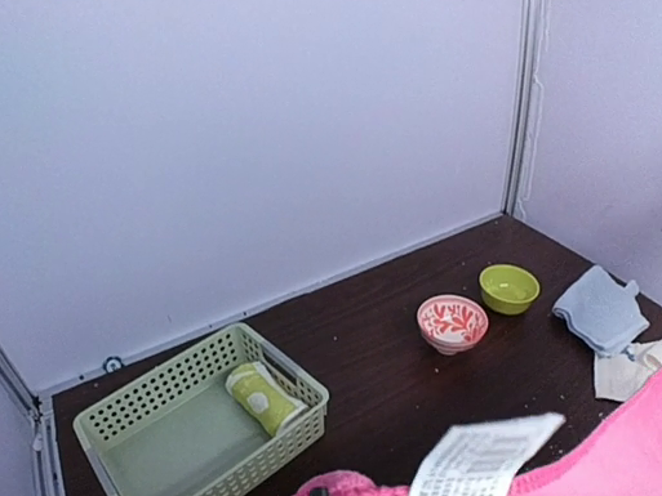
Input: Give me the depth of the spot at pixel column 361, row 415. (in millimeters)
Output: 582 millimeters.
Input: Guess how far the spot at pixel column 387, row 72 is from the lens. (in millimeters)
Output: 758 millimeters.
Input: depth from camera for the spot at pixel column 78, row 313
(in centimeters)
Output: 63.4 centimeters.
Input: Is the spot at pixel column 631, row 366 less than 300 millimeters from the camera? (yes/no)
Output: No.
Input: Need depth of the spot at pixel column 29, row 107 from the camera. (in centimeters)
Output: 47.5 centimeters.
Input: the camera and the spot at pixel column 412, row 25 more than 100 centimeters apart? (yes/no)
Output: No.
